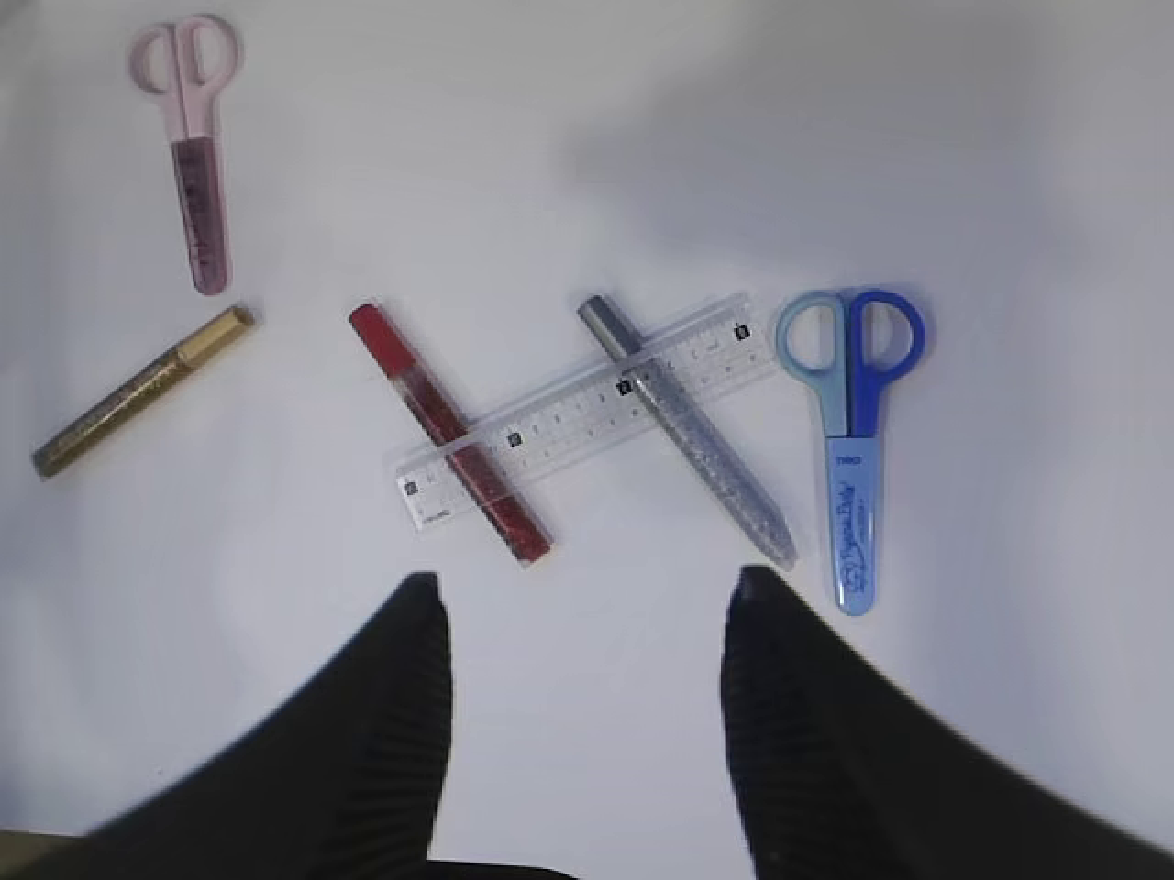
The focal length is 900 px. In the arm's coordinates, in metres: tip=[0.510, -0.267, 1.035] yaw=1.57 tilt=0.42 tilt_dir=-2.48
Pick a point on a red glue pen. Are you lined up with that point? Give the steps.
Red glue pen: at (450, 431)
Spot straight below the gripper: (731, 408)
Gap right in the image ~ -0.115 m
Gap up in the image ~ -0.011 m
Image right, in the arm's axes = (cos(yaw), sin(yaw)) = (cos(1.57), sin(1.57)) = (0.001, 1.000)
Image up, in the arm's axes = (-sin(yaw), cos(yaw)) = (-1.000, 0.001)
Move = gap right * image right + gap up * image up = -0.115 * (0.001, 1.000) + (-0.011) * (-1.000, 0.001) = (0.011, -0.115) m
New position = tip + move = (0.510, -0.267) + (0.011, -0.115) = (0.521, -0.382) m
Distance to move = sqrt(0.011**2 + (-0.115)**2) = 0.116 m
Lined up (within 0.02 m)? 0.116 >= 0.02, so no
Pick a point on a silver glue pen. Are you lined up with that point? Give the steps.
Silver glue pen: at (688, 431)
Spot straight below the gripper: (731, 408)
Gap right in the image ~ -0.015 m
Gap up in the image ~ -0.008 m
Image right, in the arm's axes = (cos(yaw), sin(yaw)) = (cos(1.57), sin(1.57)) = (0.001, 1.000)
Image up, in the arm's axes = (-sin(yaw), cos(yaw)) = (-1.000, 0.001)
Move = gap right * image right + gap up * image up = -0.015 * (0.001, 1.000) + (-0.008) * (-1.000, 0.001) = (0.008, -0.015) m
New position = tip + move = (0.510, -0.267) + (0.008, -0.015) = (0.518, -0.282) m
Distance to move = sqrt(0.008**2 + (-0.015)**2) = 0.017 m
Lined up (within 0.02 m)? 0.017 < 0.02, so yes
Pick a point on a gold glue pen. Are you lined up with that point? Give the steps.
Gold glue pen: at (138, 389)
Spot straight below the gripper: (731, 408)
Gap right in the image ~ -0.266 m
Gap up in the image ~ 0.004 m
Image right, in the arm's axes = (cos(yaw), sin(yaw)) = (cos(1.57), sin(1.57)) = (0.001, 1.000)
Image up, in the arm's axes = (-sin(yaw), cos(yaw)) = (-1.000, 0.001)
Move = gap right * image right + gap up * image up = -0.266 * (0.001, 1.000) + 0.004 * (-1.000, 0.001) = (-0.004, -0.266) m
New position = tip + move = (0.510, -0.267) + (-0.004, -0.266) = (0.506, -0.533) m
Distance to move = sqrt((-0.004)**2 + (-0.266)**2) = 0.266 m
Lined up (within 0.02 m)? 0.266 >= 0.02, so no
